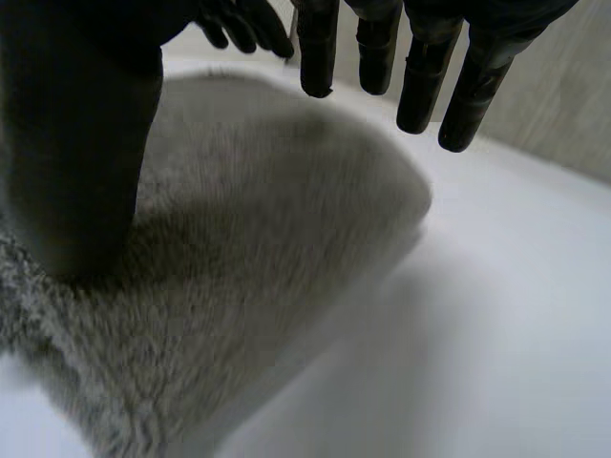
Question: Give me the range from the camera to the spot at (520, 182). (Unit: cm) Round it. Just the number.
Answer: 48

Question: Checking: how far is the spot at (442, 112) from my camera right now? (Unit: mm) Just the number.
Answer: 672

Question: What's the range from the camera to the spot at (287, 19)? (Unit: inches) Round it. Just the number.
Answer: 34

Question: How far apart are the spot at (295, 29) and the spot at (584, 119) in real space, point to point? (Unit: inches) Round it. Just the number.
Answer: 25

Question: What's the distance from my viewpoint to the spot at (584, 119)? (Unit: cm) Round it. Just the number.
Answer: 53

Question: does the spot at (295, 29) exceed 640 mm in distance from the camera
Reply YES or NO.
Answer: YES

